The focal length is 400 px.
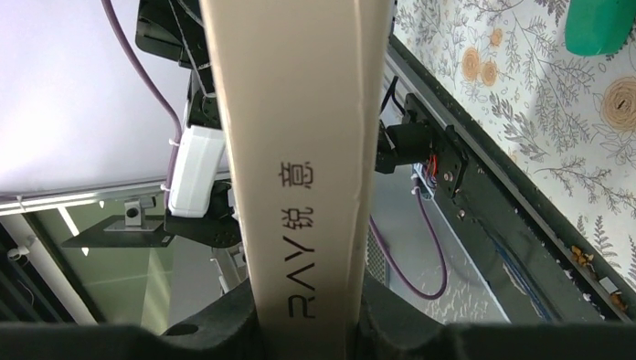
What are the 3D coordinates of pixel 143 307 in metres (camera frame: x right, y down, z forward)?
(-1.670, 1.217, 3.678)

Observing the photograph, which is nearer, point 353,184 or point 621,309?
point 353,184

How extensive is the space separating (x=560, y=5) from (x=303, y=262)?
0.38 m

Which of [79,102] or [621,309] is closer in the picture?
[621,309]

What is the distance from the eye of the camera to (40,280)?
295.1cm

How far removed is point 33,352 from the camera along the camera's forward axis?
0.04 meters

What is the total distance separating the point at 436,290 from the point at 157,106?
0.66 meters

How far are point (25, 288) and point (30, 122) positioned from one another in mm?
2687

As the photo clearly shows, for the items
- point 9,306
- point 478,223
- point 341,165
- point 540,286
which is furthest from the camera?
point 9,306

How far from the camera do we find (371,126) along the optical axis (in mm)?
66

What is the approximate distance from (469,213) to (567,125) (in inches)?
7.75

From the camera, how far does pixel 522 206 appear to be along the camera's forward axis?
0.44 meters

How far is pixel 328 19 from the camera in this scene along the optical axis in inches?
2.22

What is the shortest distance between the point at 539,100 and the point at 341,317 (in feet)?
1.25

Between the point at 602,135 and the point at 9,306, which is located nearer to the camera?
the point at 602,135

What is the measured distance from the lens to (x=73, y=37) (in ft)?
2.36

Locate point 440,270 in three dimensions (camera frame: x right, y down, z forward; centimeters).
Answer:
(20.0, 14.9, 63.8)

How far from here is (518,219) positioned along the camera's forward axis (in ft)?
1.41

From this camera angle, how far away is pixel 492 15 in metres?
0.44

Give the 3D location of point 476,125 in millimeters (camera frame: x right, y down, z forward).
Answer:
(199, -68, 502)

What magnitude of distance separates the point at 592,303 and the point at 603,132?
0.15m

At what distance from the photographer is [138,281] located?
3.50 metres

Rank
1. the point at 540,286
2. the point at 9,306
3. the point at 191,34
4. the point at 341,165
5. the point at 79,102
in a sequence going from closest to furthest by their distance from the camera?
the point at 341,165, the point at 191,34, the point at 540,286, the point at 79,102, the point at 9,306
